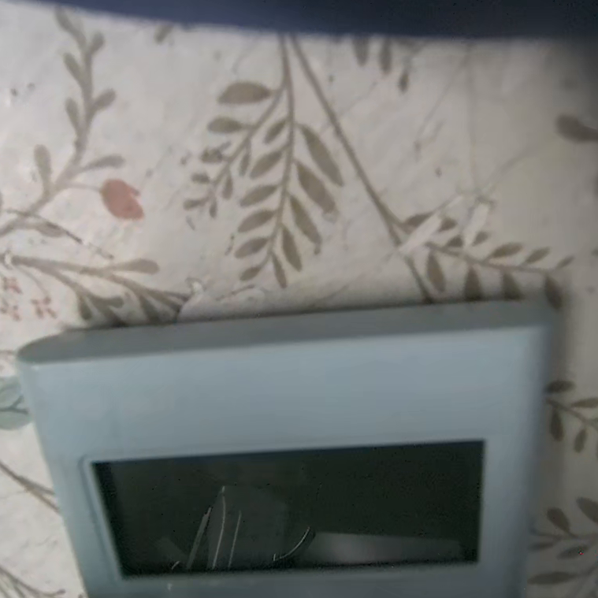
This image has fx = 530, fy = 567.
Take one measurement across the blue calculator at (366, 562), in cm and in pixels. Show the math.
Real span ≈ 7.6 cm
Edges: (76, 562), (525, 562)
Span in pixels = 525 - 76 = 449 px
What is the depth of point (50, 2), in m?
0.073
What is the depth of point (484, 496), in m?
0.084
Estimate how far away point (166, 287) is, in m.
0.087
